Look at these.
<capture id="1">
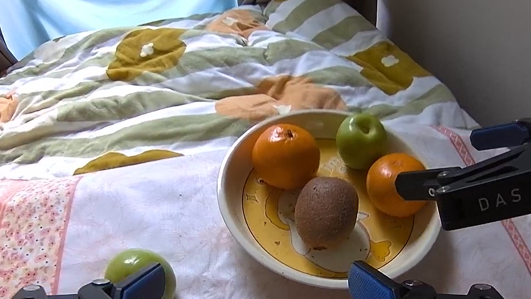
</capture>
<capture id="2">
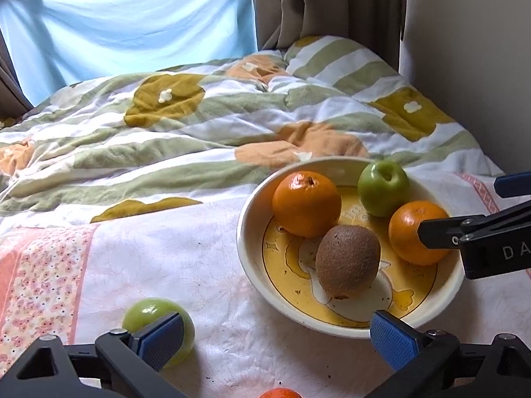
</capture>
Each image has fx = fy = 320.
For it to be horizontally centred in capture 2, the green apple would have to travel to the left.
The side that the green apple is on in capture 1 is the right.
